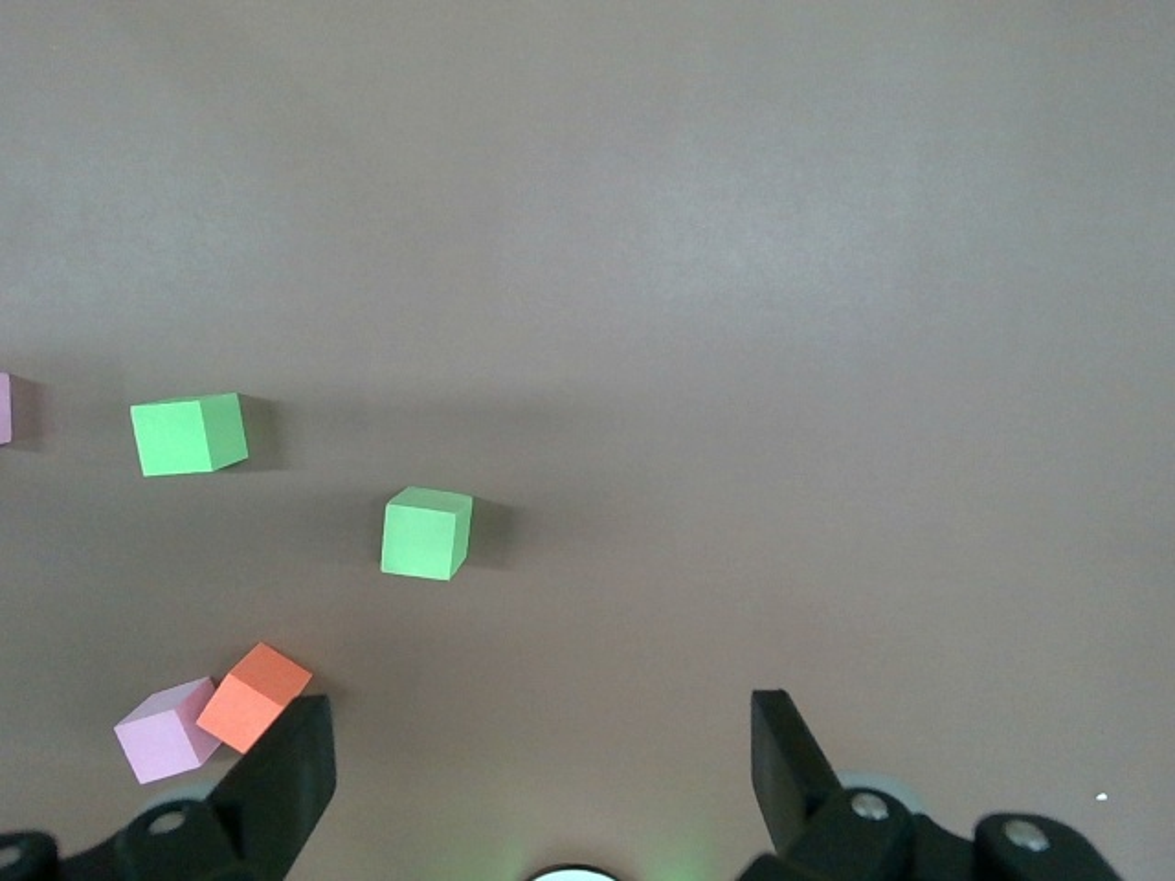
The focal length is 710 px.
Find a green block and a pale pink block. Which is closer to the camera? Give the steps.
Green block: pixel (426, 522), depth ≈ 58.0 cm
Pale pink block: pixel (6, 380), depth ≈ 63.8 cm
Depths: 58.0 < 63.8
Answer: green block
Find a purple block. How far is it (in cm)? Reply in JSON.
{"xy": [166, 744], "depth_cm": 63.5}
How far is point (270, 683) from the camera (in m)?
0.647
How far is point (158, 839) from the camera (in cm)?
9.8
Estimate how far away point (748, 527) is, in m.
0.634
